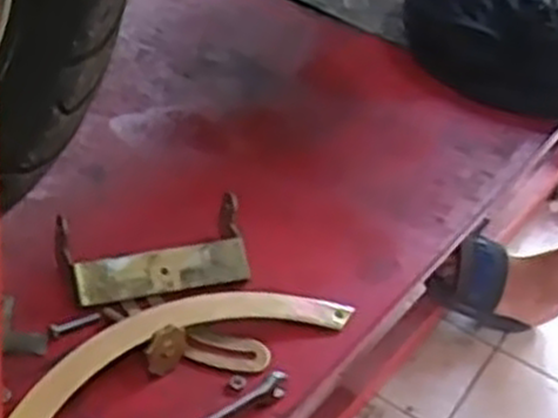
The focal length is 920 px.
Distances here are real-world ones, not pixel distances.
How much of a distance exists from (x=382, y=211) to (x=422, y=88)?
21.7 cm

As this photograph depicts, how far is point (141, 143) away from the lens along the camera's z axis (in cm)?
79.0

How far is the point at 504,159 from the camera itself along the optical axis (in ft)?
2.820

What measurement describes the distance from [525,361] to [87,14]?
107.2 centimetres

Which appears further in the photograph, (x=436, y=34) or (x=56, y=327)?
(x=436, y=34)

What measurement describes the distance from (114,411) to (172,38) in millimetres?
491

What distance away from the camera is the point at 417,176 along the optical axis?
0.830 m

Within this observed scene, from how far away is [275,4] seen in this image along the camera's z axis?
3.402ft

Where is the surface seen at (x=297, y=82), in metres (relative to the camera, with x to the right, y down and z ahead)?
(0.017, -0.125, 0.927)

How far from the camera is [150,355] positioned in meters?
0.570

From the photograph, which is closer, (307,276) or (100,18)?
(100,18)

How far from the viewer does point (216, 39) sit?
94.2 centimetres

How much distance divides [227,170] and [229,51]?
0.208 meters

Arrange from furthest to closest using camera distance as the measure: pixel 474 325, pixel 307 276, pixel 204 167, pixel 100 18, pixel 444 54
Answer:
pixel 474 325 → pixel 444 54 → pixel 204 167 → pixel 307 276 → pixel 100 18

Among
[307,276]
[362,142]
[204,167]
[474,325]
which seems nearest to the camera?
[307,276]

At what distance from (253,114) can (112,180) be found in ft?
0.547

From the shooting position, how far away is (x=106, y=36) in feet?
1.725

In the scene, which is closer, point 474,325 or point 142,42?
point 142,42

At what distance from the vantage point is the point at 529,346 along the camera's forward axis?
1429 mm

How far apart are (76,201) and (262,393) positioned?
23.9cm

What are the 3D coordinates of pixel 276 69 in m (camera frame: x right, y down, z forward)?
(-0.004, -0.140, 0.937)

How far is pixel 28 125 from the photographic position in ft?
1.719

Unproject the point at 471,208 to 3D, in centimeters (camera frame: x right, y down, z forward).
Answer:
(15.8, 0.0, 79.2)
